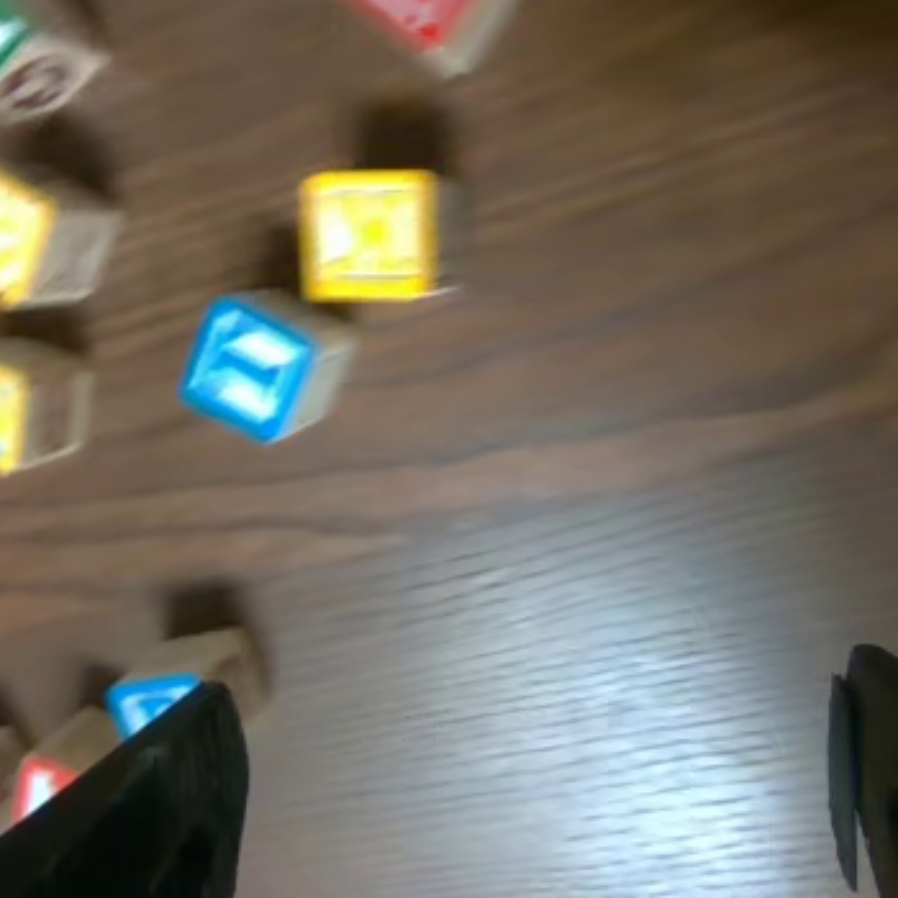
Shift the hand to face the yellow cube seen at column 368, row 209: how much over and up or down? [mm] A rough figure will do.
37 millimetres to the left, 36 millimetres up
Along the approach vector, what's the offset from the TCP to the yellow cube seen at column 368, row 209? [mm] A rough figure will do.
135 millimetres
